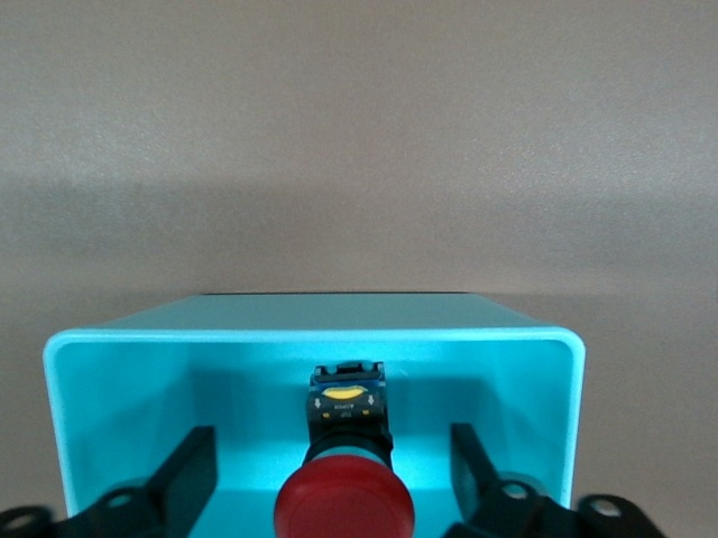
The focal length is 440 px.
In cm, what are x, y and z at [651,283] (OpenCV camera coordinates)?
(12.7, 0.4, 19.0)

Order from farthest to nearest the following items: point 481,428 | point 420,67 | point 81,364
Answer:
point 481,428 → point 420,67 → point 81,364

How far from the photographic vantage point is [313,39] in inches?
6.73

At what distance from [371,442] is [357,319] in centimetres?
4.0

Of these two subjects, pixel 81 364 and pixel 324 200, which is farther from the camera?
pixel 324 200

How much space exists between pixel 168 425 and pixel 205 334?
0.079 metres

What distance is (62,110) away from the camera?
17.6 cm

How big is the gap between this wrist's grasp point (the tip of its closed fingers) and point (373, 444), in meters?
0.028

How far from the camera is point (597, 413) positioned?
20.2 centimetres

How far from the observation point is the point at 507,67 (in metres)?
0.173

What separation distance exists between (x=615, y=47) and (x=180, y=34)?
173 millimetres

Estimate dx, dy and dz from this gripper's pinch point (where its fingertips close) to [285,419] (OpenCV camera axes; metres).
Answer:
(-0.026, 0.007, 0.041)

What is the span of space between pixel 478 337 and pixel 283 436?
12.0cm

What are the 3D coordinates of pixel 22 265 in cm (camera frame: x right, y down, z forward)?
(-14.9, -0.4, 18.9)

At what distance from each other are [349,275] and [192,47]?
111 mm

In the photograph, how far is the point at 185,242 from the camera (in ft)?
0.613

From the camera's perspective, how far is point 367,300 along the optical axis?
179 millimetres

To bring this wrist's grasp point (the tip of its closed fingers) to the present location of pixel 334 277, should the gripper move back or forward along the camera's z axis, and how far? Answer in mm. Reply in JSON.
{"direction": "forward", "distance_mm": 26}

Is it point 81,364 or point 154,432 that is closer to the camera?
point 81,364

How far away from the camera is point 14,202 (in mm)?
183

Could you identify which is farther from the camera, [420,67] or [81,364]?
[420,67]

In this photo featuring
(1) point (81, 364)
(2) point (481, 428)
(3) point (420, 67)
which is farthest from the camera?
(2) point (481, 428)

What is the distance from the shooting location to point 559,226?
0.185 m

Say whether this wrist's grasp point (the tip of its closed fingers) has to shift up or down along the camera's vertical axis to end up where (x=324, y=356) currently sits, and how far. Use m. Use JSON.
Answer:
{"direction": "up", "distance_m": 0.024}

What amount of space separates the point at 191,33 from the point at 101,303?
0.121 m

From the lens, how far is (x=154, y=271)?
0.190 m

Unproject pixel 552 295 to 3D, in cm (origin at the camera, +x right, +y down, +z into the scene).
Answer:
(8.4, 0.9, 19.1)
